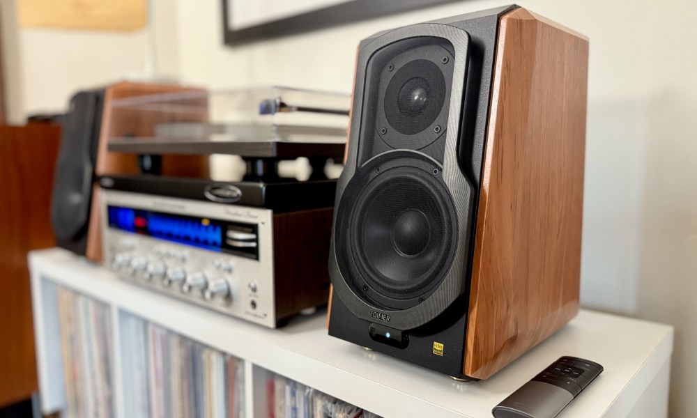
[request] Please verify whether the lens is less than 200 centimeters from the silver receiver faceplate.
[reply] yes
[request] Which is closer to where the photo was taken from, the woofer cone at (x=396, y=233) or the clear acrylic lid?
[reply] the woofer cone
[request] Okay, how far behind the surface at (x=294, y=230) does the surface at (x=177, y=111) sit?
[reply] 37.5 centimeters
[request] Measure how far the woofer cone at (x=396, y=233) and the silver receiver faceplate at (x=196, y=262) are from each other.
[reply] 35.6 centimeters
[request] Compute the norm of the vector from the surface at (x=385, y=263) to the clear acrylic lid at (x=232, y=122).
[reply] 49.4 centimeters
